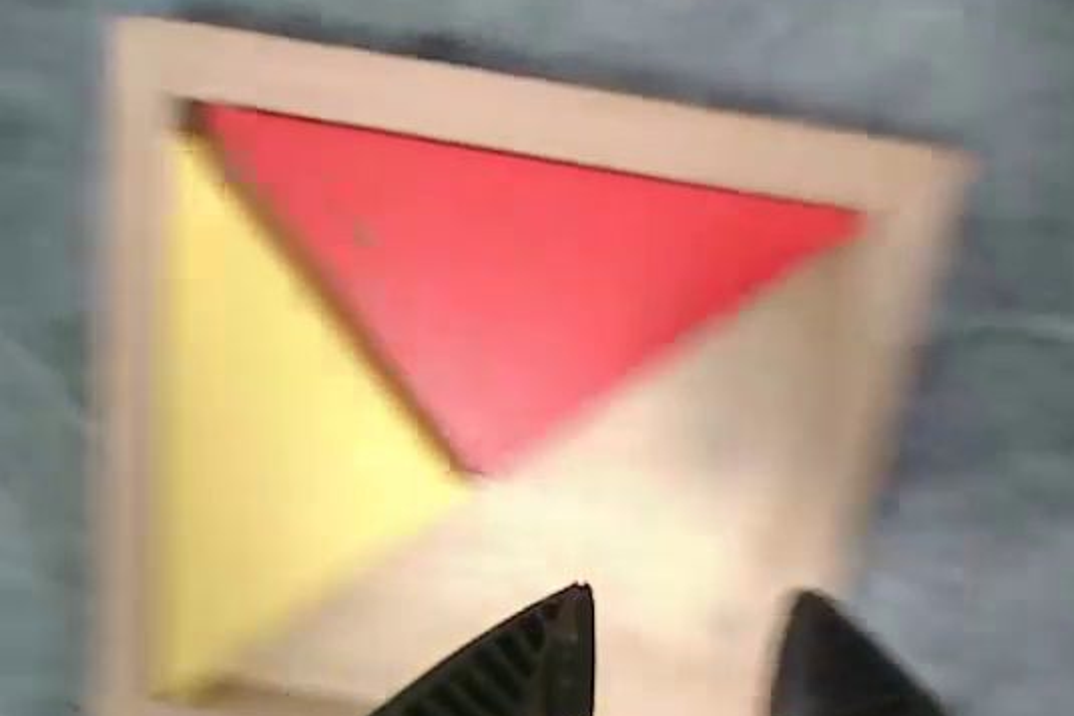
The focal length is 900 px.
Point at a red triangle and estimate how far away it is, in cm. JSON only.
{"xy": [510, 281], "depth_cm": 13.3}
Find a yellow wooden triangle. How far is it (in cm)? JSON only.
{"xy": [296, 470], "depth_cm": 14.4}
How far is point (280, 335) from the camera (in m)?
0.138
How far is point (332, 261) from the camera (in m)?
0.134
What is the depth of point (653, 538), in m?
0.153
